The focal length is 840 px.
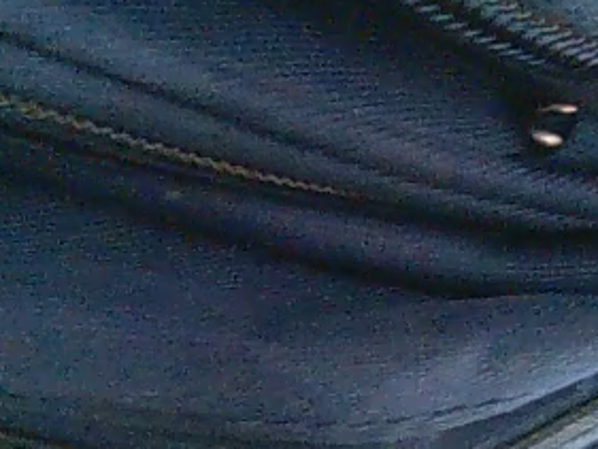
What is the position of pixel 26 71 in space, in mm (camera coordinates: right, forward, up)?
(-22, 69, 12)

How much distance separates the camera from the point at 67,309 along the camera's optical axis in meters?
0.078

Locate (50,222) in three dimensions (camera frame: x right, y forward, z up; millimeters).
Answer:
(-24, 80, 0)

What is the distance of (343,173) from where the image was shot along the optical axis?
0.262 ft

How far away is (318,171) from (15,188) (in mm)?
29

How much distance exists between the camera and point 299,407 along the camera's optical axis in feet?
0.255

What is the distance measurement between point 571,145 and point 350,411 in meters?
0.034

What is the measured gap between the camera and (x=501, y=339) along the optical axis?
8.3 cm

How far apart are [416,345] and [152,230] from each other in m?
0.028

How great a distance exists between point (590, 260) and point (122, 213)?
0.160ft

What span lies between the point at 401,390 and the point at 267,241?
0.020 meters

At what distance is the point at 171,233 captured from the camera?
0.271ft

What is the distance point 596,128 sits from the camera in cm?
8.4

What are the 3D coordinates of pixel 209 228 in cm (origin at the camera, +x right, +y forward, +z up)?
(-0.9, 8.2, -0.1)

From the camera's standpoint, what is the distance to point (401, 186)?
8.1 cm

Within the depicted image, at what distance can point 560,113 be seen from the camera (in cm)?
8.3

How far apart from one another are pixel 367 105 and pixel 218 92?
0.014 metres

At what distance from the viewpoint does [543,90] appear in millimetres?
82
